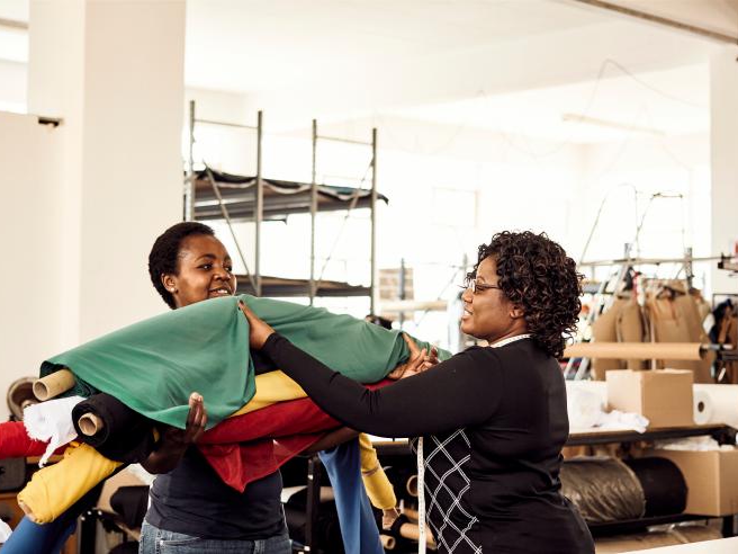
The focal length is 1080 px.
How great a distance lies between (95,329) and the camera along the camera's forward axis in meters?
5.40

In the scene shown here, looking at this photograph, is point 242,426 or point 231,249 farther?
point 231,249

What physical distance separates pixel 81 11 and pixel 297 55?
199 inches

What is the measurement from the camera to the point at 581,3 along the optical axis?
7.47 m

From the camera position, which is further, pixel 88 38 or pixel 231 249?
pixel 231 249

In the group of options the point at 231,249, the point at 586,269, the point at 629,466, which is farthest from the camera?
the point at 586,269

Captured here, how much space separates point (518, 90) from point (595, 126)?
5256 millimetres

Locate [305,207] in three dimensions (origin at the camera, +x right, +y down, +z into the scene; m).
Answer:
(-0.44, -0.48, 7.50)

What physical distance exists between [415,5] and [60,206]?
4.01m

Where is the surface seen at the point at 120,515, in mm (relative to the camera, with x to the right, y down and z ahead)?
(-1040, 998, 4547)

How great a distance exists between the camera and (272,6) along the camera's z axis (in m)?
8.69

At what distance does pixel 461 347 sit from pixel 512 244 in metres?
8.45

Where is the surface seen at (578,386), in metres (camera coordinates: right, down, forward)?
(1.07, 0.56, 5.47)

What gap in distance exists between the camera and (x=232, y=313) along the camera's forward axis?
208 cm

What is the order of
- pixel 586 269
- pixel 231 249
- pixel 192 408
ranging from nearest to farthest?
pixel 192 408
pixel 231 249
pixel 586 269

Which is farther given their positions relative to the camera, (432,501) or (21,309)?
(21,309)

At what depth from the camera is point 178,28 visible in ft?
18.7

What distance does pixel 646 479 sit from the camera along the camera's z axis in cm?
510

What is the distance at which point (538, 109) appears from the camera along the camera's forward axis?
1350cm

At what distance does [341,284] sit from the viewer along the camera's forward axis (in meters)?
7.70

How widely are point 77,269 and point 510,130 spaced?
33.7 feet

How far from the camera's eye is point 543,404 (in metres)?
1.96

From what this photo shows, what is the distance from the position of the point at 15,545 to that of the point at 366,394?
780 mm
